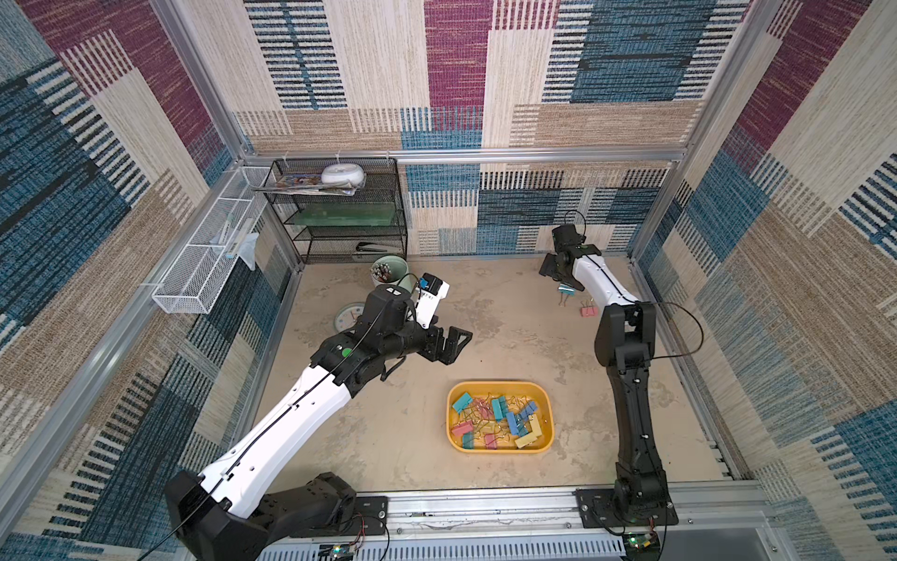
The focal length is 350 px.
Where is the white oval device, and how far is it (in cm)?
(338, 174), 90.5 cm
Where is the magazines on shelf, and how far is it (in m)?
(286, 183), 0.927 m
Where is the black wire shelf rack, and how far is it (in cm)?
(335, 210), 101.1 cm
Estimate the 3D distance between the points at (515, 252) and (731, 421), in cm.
76.2
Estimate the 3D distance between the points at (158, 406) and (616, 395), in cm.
89.2
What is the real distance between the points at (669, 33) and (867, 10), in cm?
29.9
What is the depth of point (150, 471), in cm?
66.3
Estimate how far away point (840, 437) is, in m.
0.615
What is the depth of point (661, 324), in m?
1.106
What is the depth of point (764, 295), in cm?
75.4
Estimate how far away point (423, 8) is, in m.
0.711
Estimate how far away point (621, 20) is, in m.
0.739
